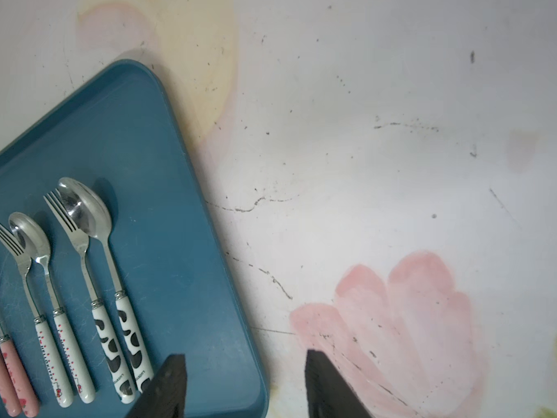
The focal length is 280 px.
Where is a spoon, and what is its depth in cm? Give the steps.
Position in the image: (31, 237)
Opposite edges: (20, 212), (95, 394)
Apparent size = √((95 - 20)² + (394 - 212)²) = 197 px
Actual size ≈ 17.6 cm
Distance = focal length · actual size / apparent size = 280 · 17.6 / 197 = 25.0 cm
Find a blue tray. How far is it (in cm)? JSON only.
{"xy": [108, 139], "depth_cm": 22.7}
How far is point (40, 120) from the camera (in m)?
0.237
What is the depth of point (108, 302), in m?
0.249
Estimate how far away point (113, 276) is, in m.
0.239
